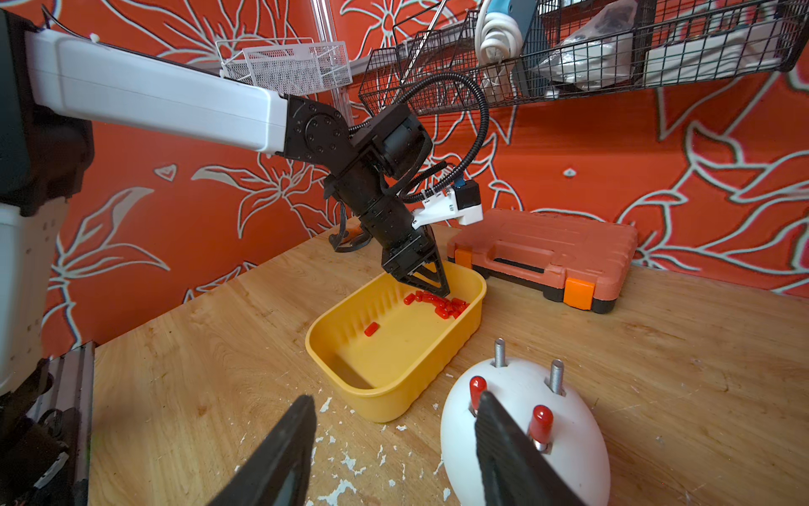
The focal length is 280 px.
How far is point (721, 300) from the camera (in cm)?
38.6
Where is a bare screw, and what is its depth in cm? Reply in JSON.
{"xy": [557, 366], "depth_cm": 19.4}
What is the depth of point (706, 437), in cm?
25.9
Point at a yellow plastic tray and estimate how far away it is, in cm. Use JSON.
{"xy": [380, 370], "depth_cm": 38.6}
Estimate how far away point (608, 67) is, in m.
0.323
